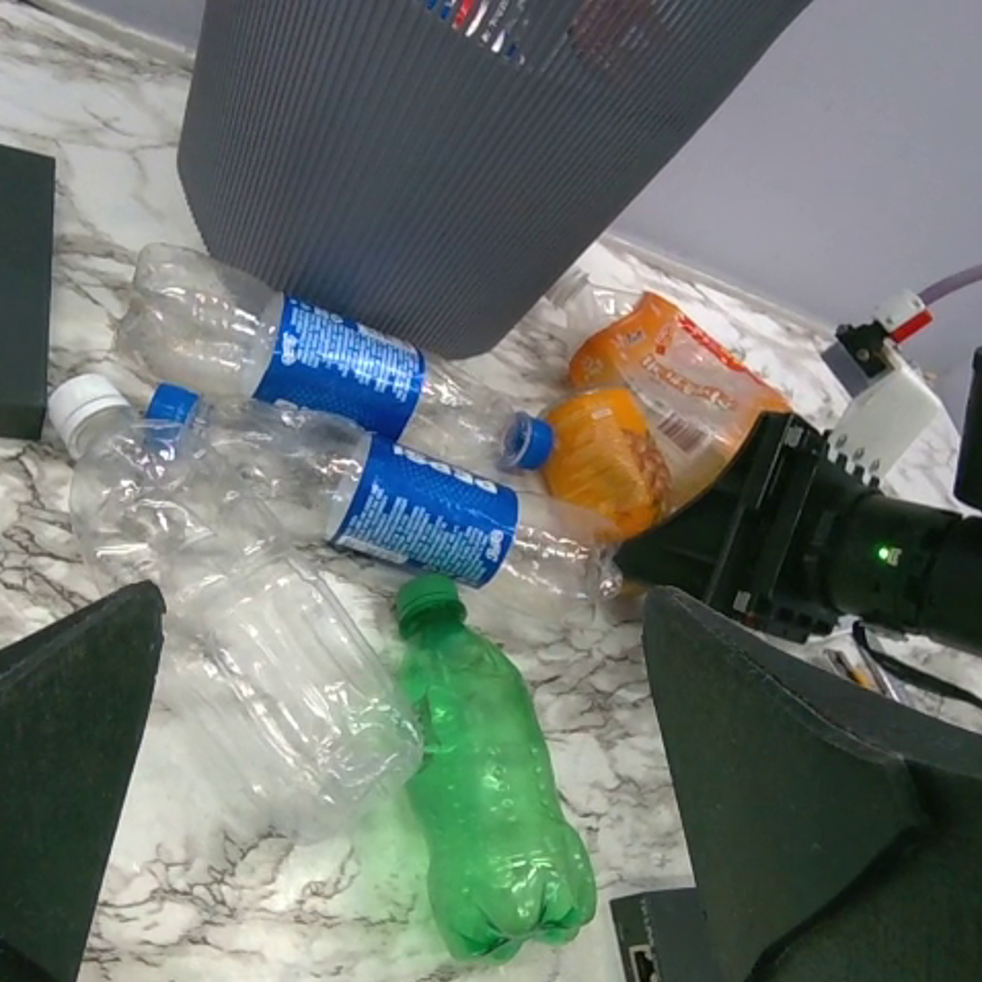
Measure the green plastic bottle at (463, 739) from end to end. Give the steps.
Real size ≈ 15.7 cm
Opposite edges: (413, 582), (528, 940)
Apparent size = √((528 - 413)² + (940 - 582)²) = 376 px
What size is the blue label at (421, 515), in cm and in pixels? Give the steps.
Real size ≈ 7.5 cm
Opposite edges: (356, 490), (507, 549)
Apparent size = √((507 - 356)² + (549 - 490)²) = 162 px
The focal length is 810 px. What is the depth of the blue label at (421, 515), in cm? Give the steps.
Depth = focal length × real size / apparent size = 810 × 7.5 / 162 = 37.5 cm
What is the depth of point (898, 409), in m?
0.374
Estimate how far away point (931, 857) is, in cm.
6.3
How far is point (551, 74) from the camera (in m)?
0.314
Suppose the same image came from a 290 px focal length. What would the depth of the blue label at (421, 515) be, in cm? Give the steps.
Depth = focal length × real size / apparent size = 290 × 7.5 / 162 = 13.4 cm
